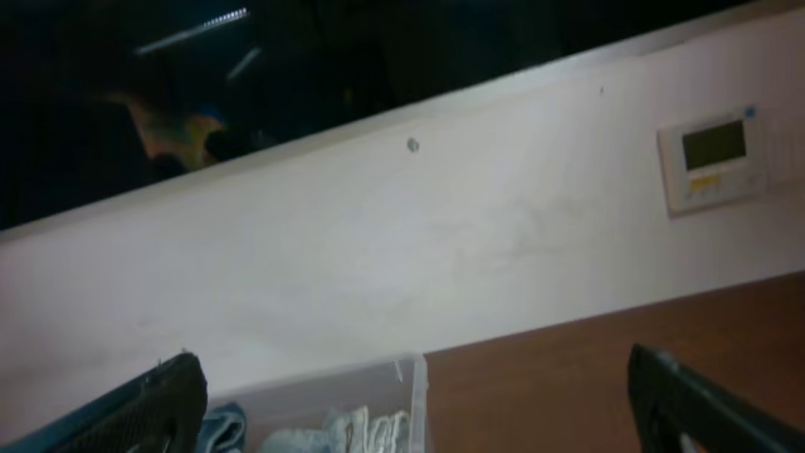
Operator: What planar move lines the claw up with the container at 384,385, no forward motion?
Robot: 1.6 cm left, 25.2 cm down
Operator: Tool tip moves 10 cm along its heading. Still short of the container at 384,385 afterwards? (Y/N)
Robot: Y
